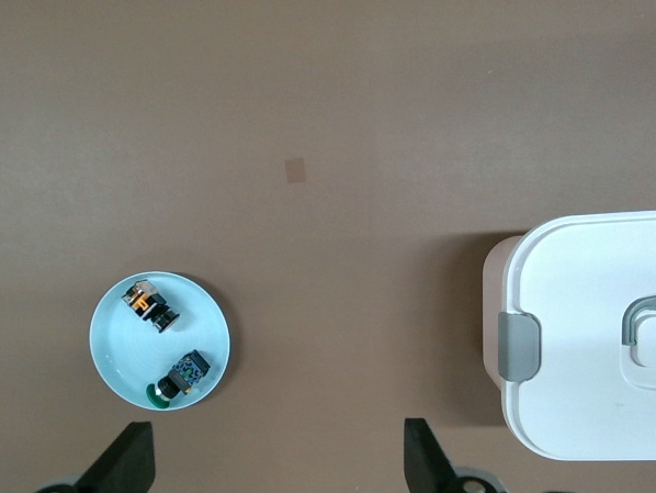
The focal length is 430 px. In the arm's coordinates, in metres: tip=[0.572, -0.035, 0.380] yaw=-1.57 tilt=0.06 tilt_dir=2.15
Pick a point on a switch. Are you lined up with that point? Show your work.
Switch: at (149, 305)
Where the gripper would land: (314, 280)
Offset right in the picture: about -0.204 m
Offset up in the picture: about -0.024 m
Picture right, in the arm's axes = (cos(yaw), sin(yaw)) = (cos(-1.57), sin(-1.57)) = (0.001, -1.000)
Picture up, in the arm's axes = (-sin(yaw), cos(yaw)) = (1.000, 0.001)
Move = offset right * picture right + offset up * picture up = -0.204 * (0.001, -1.000) + (-0.024) * (1.000, 0.001) = (-0.024, 0.204) m
Goal = tip + move = (0.572, -0.035) + (-0.024, 0.204) = (0.548, 0.169) m
Length of the move = sqrt((-0.024)^2 + 0.204^2) = 0.205 m
Lined up (within 0.02 m)? 0.205 >= 0.02, so no
